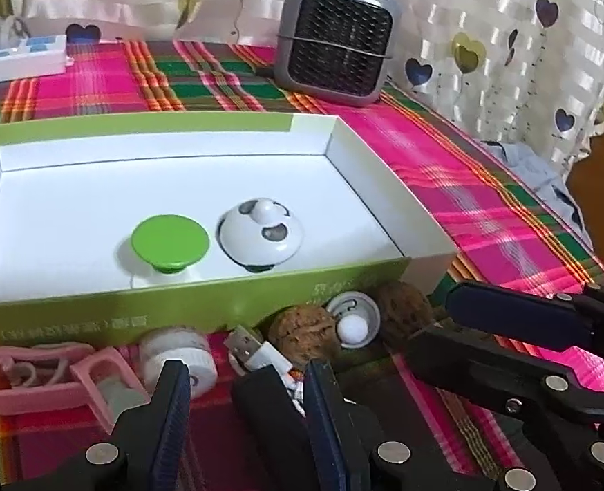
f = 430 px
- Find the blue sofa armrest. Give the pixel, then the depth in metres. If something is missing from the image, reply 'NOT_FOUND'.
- NOT_FOUND
- Does the gap between the lens and pixel x=455, y=411 exceed 0.4 meters?
- no
- Point to a green-rimmed box, then give the depth in metres. If something is missing from the image, reply 'NOT_FOUND'.
- x=135, y=122, 0.246 meters
- what is distance of the power strip to the camera
If something is missing from the image, reply 'NOT_FOUND'.
- 0.324 meters
